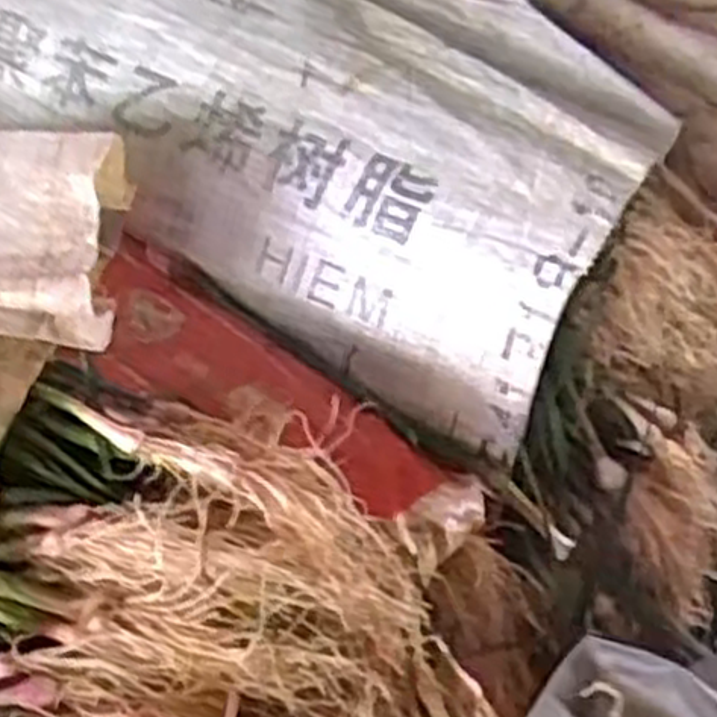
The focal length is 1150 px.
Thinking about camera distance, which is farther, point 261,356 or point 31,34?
point 31,34

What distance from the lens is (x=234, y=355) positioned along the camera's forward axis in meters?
0.650

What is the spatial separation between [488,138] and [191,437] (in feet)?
0.857

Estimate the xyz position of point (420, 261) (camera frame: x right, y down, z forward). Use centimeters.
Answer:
(3.5, -5.5, 64.4)

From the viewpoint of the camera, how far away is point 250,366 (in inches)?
25.34

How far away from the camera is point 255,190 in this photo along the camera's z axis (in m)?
0.684

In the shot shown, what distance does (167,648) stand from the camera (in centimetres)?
48.3

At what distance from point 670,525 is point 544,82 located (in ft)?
0.998

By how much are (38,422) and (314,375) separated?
0.170 meters

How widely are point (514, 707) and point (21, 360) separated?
0.348 meters

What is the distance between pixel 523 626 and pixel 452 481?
10.2 cm

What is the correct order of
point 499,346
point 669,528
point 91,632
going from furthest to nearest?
1. point 669,528
2. point 499,346
3. point 91,632

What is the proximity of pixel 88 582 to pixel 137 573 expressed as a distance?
2.4 cm

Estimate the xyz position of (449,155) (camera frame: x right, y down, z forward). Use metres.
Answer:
(0.052, -0.117, 0.657)

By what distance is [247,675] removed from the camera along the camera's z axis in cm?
48.9

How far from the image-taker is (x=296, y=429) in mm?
557

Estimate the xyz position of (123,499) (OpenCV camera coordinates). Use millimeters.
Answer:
(-107, 64, 524)

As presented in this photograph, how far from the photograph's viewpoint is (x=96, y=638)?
0.488 m

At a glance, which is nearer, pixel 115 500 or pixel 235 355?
pixel 115 500

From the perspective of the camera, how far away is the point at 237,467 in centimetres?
51.9

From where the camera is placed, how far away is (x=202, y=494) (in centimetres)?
52.1

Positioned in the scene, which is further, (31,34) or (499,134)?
(31,34)

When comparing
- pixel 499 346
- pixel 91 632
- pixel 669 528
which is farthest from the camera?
pixel 669 528
